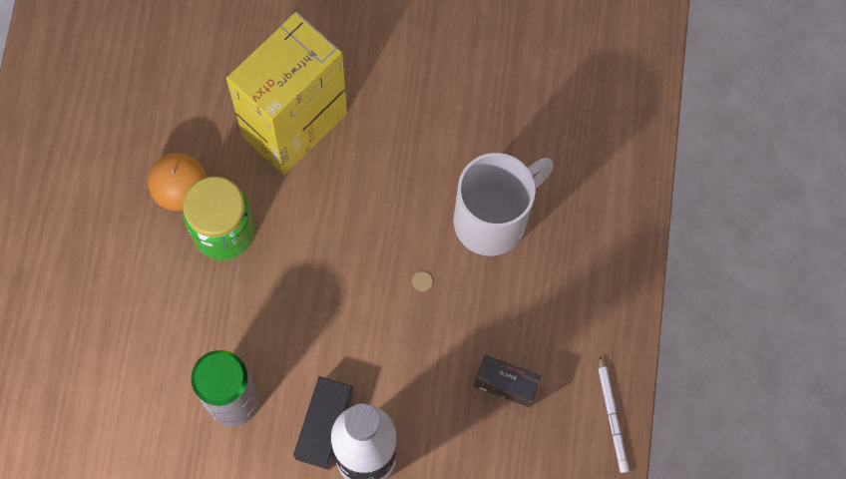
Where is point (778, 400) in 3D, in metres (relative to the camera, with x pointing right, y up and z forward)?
(0.512, -0.232, 2.239)

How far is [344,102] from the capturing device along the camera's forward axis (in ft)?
5.332

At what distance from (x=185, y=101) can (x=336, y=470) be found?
0.428m

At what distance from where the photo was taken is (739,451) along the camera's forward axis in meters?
2.218

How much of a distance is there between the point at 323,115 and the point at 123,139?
22.3 cm

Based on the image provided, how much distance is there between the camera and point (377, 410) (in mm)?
1427

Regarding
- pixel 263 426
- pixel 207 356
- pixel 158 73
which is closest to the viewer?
pixel 207 356

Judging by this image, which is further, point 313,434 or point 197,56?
point 197,56

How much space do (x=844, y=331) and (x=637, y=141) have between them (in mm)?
758

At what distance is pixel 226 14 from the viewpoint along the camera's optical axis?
169.2 cm

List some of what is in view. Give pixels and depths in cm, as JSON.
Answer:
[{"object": "jar", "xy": [217, 218], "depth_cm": 152.8}, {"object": "coin", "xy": [422, 281], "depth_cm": 161.3}]

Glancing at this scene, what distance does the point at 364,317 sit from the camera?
160.4 cm

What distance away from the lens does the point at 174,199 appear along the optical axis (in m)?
1.586

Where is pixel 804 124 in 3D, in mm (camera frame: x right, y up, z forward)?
(578, 175, 2355)

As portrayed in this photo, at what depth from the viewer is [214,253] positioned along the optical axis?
1587 millimetres

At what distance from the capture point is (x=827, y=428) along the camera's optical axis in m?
2.230

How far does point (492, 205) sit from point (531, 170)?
98 millimetres

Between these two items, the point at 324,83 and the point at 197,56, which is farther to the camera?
the point at 197,56
